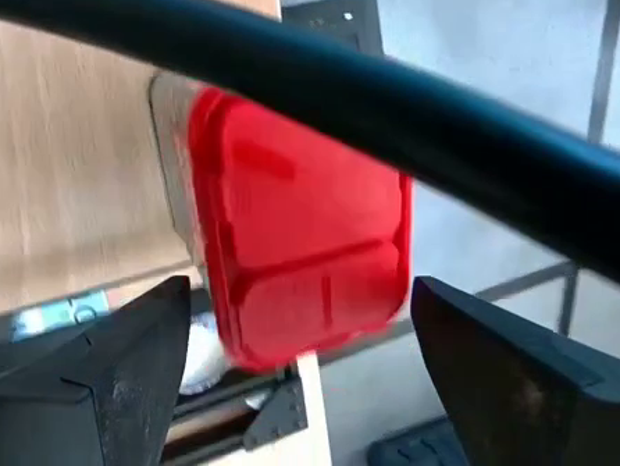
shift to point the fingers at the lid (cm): 0.2 to the left and 2.7 up
